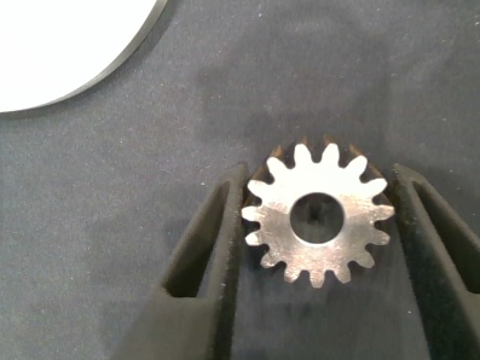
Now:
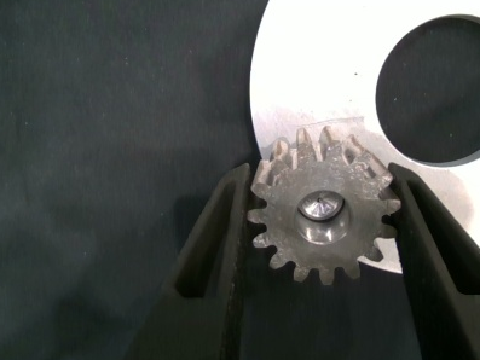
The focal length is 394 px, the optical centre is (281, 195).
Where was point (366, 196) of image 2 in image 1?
moved
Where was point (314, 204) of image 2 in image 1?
moved
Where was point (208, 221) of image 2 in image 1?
on the gripper
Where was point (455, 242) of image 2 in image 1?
on the gripper
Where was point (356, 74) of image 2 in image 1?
out of view
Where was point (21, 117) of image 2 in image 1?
out of view
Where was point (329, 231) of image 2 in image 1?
moved
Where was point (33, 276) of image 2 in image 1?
out of view
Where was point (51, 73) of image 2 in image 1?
out of view
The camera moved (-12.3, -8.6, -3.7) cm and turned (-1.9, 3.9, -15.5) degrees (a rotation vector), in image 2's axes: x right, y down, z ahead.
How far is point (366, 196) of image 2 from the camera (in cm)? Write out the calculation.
In image 1: it moved, so can't triangulate
Depth by eye: about 10.4 cm
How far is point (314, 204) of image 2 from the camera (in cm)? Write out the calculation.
In image 1: it moved, so can't triangulate
Depth by eye: about 11.2 cm
